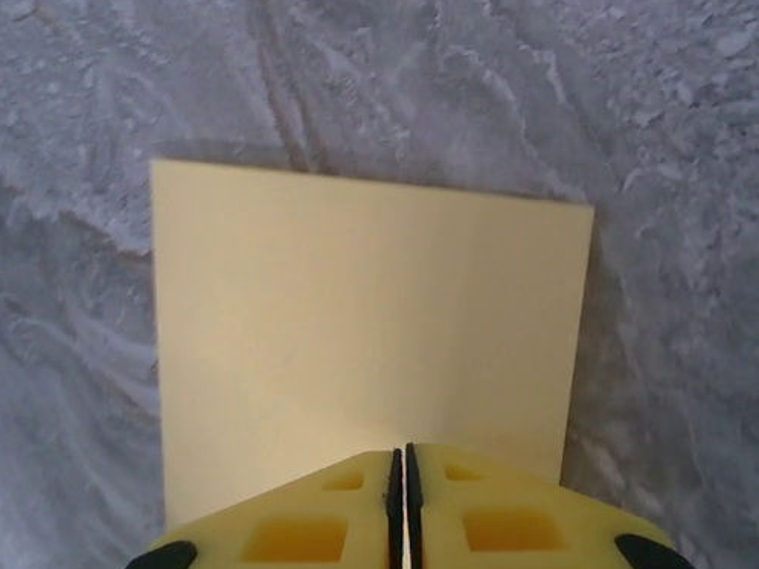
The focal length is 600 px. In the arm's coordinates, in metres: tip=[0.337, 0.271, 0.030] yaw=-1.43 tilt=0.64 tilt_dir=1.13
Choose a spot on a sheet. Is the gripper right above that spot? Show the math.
Sheet: pixel (365, 325)
Spot straight below the gripper: (445, 440)
Offset right in the picture ≈ -0.016 m
Offset up in the picture ≈ 0.019 m
Picture right, in the arm's axes = (cos(yaw), sin(yaw)) = (cos(-1.43), sin(-1.43)) = (0.140, -0.990)
Picture up, in the arm's axes = (-sin(yaw), cos(yaw)) = (0.990, 0.140)
Move = offset right × picture right + offset up × picture up = -0.016 × (0.140, -0.990) + 0.019 × (0.990, 0.140) = (0.017, 0.018) m
New position = tip + move = (0.337, 0.271) + (0.017, 0.018) = (0.354, 0.289) m
Distance to move = √(0.017² + 0.018²) = 0.025 m
Lined up (within 0.02 m)? 0.025 ≥ 0.02, so no
